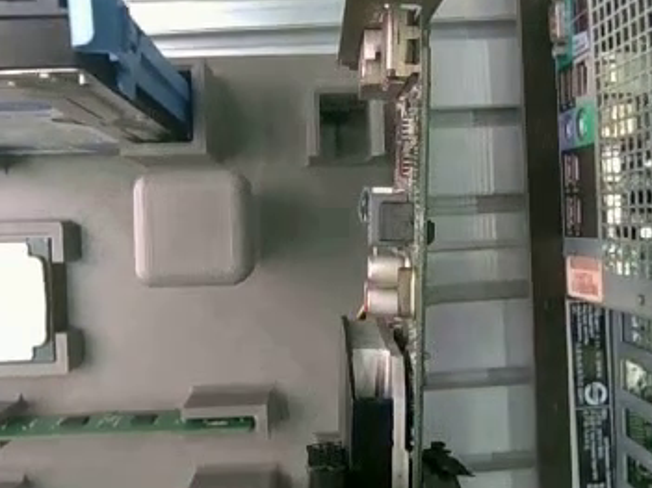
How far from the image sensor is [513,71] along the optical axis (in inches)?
13.08

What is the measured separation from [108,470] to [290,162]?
0.160 meters

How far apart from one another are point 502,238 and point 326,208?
0.082 m

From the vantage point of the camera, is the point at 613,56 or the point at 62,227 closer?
the point at 613,56

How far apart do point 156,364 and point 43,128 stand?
124 mm

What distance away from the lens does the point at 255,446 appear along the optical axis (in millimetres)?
330

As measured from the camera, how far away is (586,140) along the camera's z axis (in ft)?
0.951

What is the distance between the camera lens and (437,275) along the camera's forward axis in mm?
336

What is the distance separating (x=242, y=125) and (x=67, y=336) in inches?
4.69

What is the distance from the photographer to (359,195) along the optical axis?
330 mm

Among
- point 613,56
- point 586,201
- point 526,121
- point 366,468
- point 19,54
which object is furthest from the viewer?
point 526,121

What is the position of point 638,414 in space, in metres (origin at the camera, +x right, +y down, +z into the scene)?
(0.130, 0.071, 0.298)

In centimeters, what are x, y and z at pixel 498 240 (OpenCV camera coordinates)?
(8.0, -0.2, 33.5)

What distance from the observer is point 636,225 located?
0.813 ft

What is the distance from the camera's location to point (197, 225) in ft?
0.615

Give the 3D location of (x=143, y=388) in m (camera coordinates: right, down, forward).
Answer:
(-0.081, 0.065, 0.330)

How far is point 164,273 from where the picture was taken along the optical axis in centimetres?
18.8

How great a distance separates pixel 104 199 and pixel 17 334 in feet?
0.224

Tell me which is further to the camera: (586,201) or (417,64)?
(586,201)

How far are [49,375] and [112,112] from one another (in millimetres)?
154

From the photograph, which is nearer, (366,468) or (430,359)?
(366,468)

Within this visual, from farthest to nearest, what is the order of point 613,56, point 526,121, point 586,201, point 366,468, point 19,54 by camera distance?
point 526,121
point 586,201
point 613,56
point 19,54
point 366,468

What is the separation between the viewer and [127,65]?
0.196 meters
